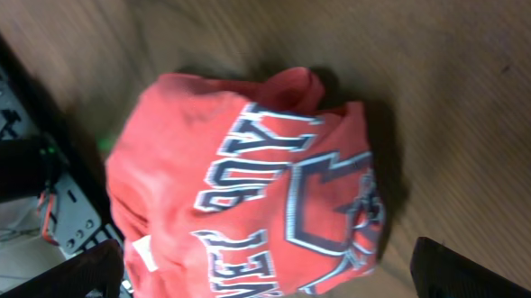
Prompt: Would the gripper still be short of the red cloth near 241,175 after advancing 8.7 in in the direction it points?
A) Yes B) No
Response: B

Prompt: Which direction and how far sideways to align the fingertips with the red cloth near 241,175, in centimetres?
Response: 1.6 cm left

